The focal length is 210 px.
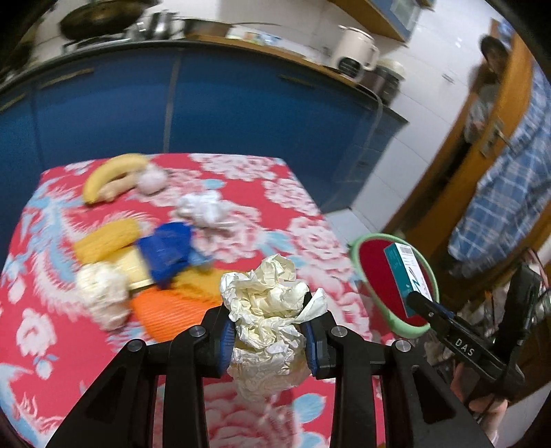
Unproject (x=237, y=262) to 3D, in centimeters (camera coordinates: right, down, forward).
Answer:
(-4.2, 3.3, 26.0)

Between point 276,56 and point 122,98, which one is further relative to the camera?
point 276,56

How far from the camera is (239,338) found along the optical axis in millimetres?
90

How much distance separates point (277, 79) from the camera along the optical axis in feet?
1.642

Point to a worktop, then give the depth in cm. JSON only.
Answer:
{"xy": [282, 193], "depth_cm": 39.5}

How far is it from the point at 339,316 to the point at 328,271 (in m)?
0.070

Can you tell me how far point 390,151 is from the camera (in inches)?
44.19

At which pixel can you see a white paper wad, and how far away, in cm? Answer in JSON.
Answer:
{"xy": [203, 210], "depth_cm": 25.0}

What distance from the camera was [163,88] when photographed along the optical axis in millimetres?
372

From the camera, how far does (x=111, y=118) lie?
1.134 feet

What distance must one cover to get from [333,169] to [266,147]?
453mm

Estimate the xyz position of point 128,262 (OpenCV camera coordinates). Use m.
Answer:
(-0.148, 0.027, 0.185)

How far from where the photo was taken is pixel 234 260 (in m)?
0.261

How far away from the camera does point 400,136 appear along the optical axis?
1.031 metres

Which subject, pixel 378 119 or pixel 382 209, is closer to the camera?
pixel 378 119

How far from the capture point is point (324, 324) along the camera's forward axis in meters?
0.084

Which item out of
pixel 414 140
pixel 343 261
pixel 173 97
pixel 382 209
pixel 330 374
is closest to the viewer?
pixel 330 374

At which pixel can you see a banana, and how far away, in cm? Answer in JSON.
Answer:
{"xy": [110, 174], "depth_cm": 26.6}

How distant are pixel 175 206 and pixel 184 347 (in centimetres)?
26.6

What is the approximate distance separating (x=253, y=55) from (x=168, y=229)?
509 mm
